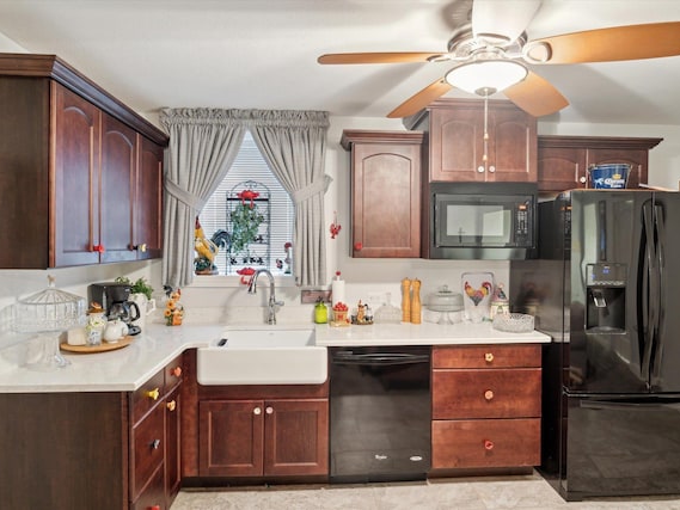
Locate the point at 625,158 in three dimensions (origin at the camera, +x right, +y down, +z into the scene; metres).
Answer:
(1.94, -0.66, 3.12)

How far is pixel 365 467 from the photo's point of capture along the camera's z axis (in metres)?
2.69

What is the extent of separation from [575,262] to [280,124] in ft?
6.72

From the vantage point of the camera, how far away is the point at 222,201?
3.33 metres

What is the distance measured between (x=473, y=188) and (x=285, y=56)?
1401mm

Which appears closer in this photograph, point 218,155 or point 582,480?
point 582,480

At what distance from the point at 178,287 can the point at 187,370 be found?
75 centimetres

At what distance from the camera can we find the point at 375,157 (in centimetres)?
302

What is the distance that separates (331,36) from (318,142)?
113 cm

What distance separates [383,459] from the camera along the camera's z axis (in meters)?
2.70

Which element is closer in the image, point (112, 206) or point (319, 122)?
point (112, 206)

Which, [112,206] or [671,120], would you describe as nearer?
[112,206]

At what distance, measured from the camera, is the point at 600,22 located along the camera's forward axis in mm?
1884

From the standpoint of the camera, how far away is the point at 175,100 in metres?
2.97

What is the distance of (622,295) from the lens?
2.55 metres

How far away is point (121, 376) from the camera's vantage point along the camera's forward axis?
6.39 feet

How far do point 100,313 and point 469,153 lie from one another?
7.74 feet

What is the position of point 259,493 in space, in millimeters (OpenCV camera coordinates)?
(-459, 1368, 2640)

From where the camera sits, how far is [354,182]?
301 cm

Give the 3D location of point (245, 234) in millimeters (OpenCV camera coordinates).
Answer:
(-676, -146, 3301)

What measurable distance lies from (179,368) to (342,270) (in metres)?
1.30
